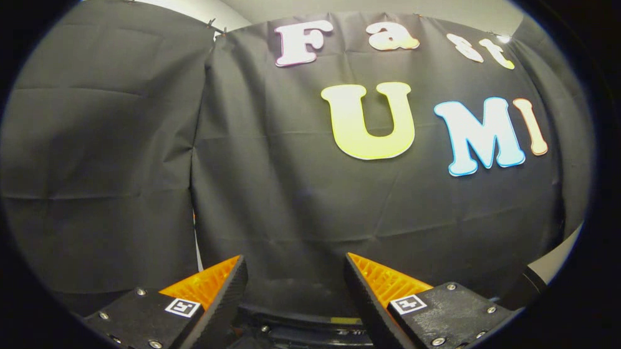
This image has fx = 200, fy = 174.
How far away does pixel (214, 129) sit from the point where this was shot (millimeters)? 655 mm
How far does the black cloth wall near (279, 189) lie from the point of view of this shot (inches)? 24.9 in
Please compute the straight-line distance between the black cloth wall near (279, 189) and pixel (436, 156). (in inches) 21.0 in
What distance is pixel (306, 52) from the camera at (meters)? 0.720 m
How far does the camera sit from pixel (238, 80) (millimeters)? 704 mm
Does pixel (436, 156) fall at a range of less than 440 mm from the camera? No
